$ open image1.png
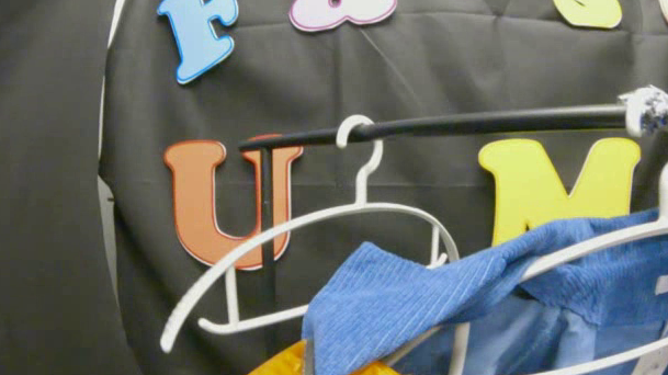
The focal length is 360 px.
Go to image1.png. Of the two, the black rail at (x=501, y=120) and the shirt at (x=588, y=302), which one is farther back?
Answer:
the black rail
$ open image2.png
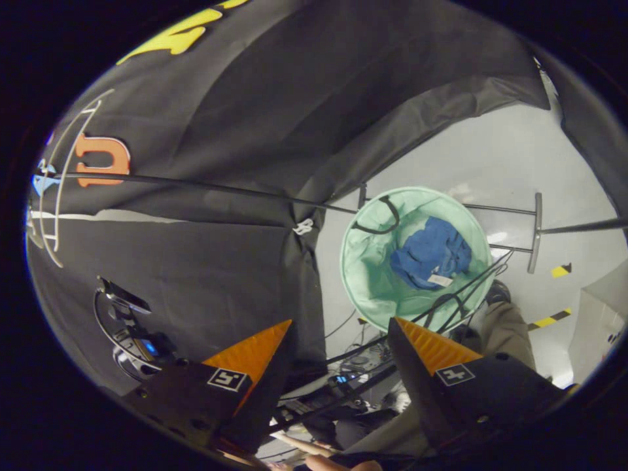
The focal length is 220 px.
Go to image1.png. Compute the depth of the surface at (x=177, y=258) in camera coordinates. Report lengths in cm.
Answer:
65.5 cm
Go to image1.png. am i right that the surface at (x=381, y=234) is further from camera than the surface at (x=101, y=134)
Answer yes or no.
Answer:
no
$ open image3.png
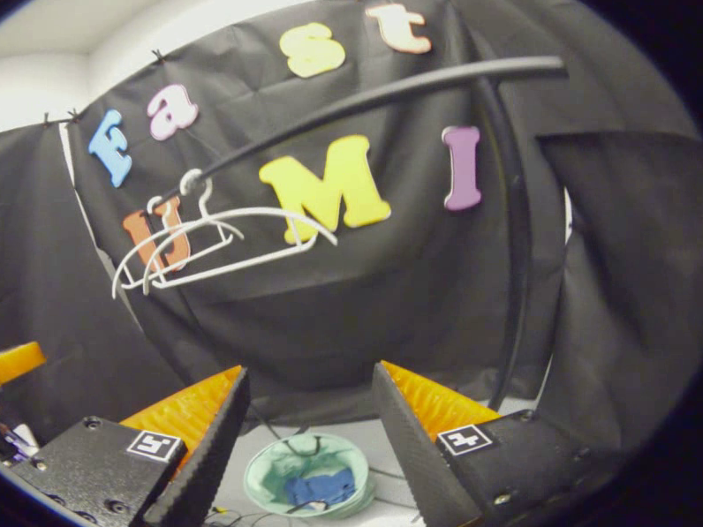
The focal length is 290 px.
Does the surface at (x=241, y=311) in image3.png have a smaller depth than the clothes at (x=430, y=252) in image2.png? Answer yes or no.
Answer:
no
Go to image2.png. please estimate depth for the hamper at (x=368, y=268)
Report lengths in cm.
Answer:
60.2 cm
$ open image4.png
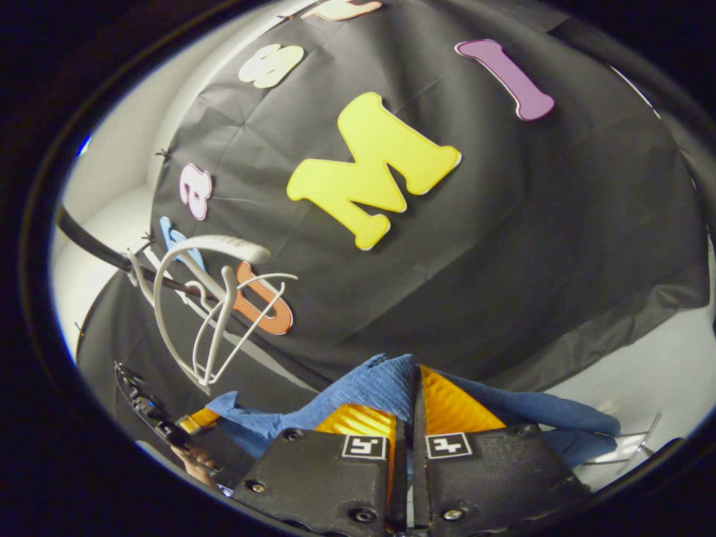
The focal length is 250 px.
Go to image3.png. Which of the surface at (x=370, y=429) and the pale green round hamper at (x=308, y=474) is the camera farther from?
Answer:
the surface at (x=370, y=429)
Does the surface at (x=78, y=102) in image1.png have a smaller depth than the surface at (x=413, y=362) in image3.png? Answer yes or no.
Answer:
yes
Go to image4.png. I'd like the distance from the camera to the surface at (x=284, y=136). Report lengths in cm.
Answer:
51.0 cm
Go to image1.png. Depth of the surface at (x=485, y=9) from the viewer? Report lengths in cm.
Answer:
52.5 cm
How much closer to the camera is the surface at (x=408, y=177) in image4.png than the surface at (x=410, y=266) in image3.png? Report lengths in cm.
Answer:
48.5 cm
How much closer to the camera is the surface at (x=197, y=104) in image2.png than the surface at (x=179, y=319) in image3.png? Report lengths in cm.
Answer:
59.8 cm
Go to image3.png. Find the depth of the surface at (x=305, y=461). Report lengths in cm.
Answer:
74.3 cm
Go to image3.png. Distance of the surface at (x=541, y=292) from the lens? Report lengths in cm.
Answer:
91.0 cm
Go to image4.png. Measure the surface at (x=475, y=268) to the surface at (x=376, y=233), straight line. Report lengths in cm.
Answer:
26.2 cm
